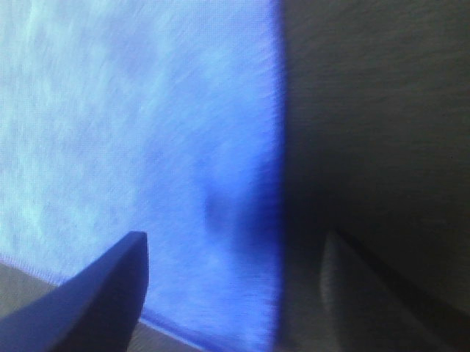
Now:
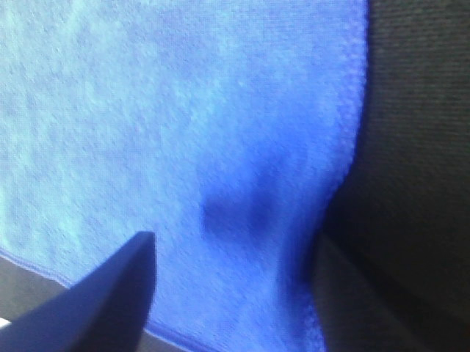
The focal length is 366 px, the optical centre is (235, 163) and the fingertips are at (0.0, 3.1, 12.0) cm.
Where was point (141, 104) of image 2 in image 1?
[92, 99]
